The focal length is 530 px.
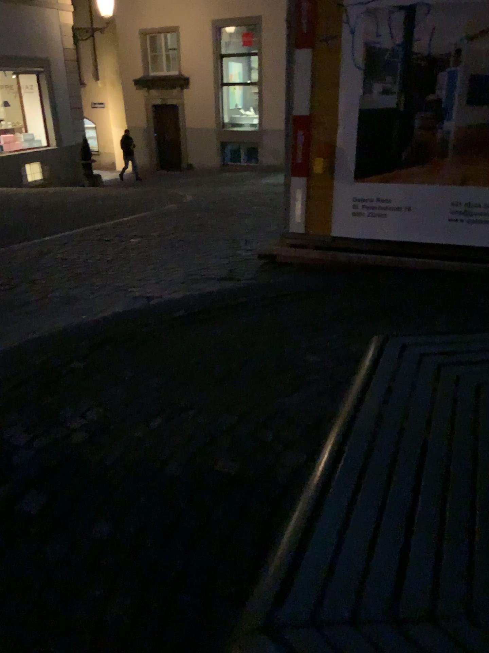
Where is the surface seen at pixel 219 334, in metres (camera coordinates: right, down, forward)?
(-0.15, 0.09, 3.33)

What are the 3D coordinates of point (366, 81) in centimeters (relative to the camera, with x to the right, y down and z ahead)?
(99, -190, 428)

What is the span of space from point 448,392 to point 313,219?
338 cm

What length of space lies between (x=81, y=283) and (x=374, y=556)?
4.01 meters

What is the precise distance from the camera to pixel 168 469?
6.71 feet

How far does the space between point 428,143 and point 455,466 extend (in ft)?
11.4

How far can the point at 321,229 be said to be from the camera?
16.1 feet

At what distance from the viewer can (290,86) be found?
4.52 meters

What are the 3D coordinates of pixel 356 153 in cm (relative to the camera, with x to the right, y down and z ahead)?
(95, -140, 450)

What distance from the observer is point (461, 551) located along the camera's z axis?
1187 millimetres

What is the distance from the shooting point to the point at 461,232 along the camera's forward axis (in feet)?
14.4

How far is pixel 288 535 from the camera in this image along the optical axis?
3.88ft

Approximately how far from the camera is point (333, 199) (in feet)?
15.4

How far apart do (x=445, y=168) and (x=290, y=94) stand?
143 centimetres

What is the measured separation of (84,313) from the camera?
4.02 m

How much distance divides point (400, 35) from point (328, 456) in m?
3.79

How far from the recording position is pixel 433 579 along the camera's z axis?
1.10 meters
